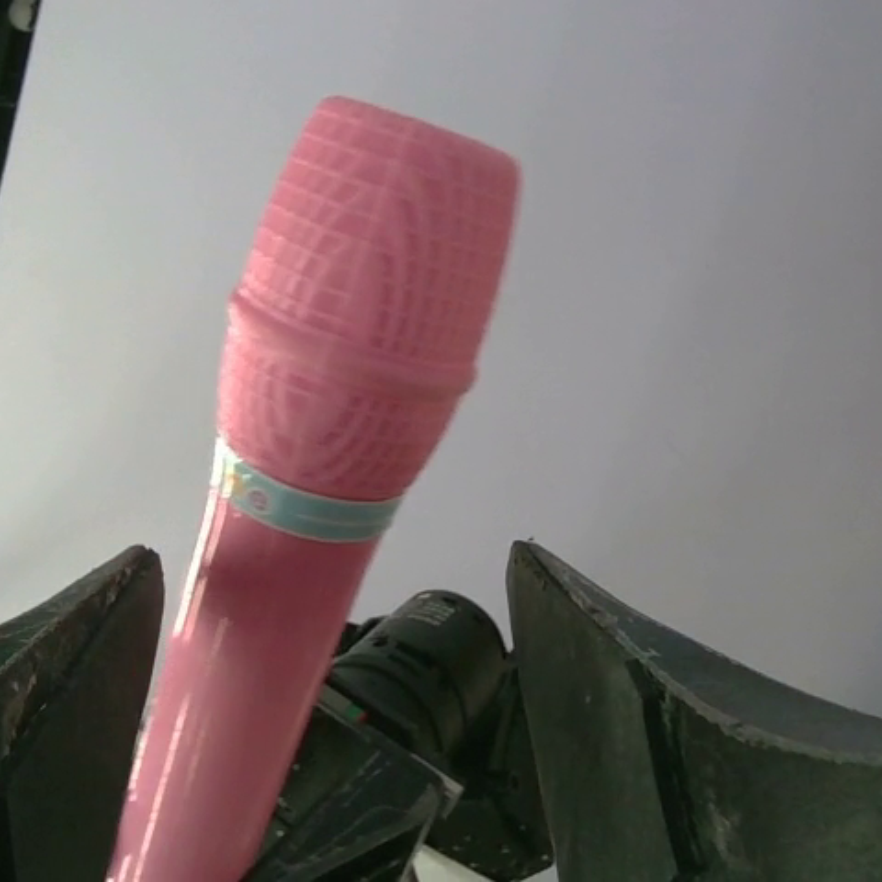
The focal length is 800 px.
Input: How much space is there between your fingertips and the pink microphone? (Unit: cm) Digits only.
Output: 5.1
